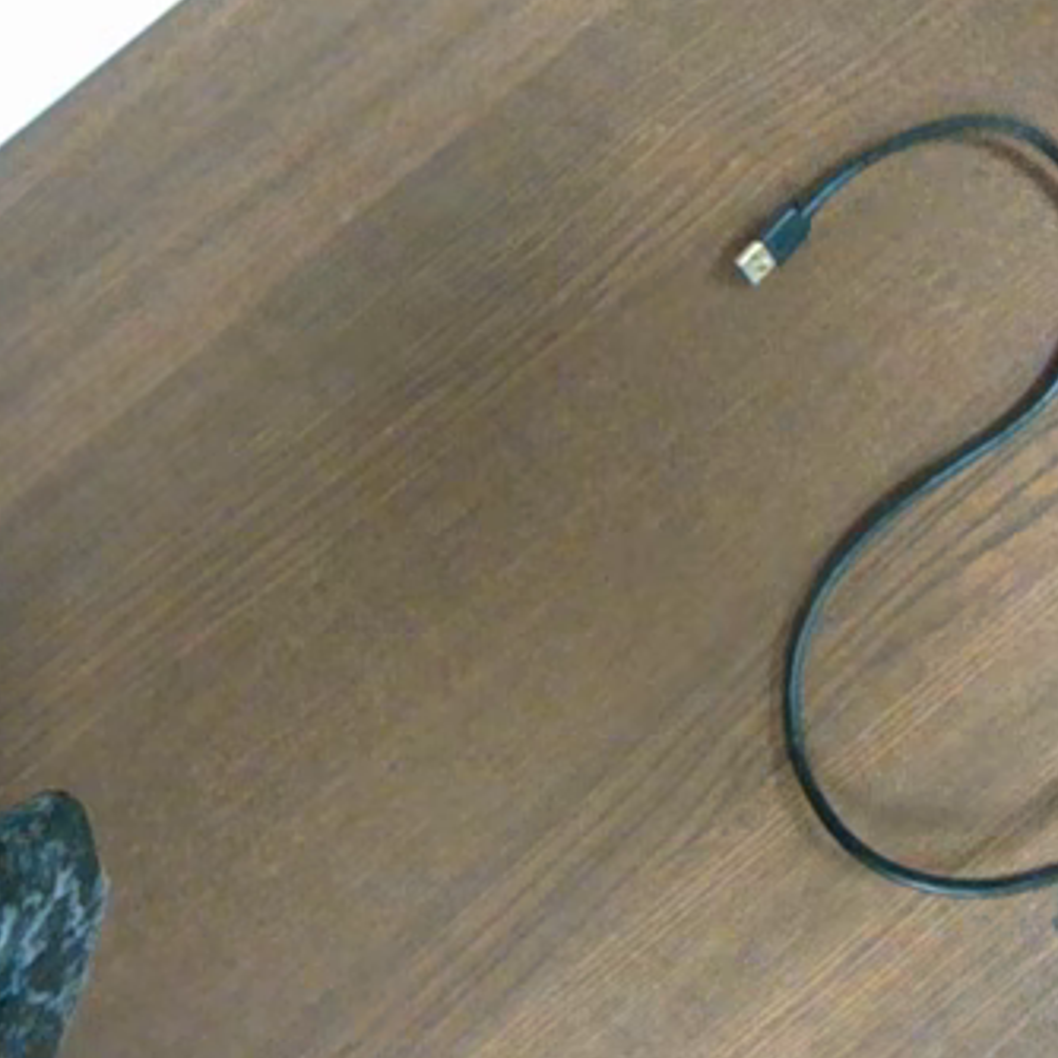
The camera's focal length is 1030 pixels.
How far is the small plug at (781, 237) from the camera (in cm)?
41.5
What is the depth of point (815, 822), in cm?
35.3
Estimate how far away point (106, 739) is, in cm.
39.9
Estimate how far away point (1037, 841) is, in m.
0.341
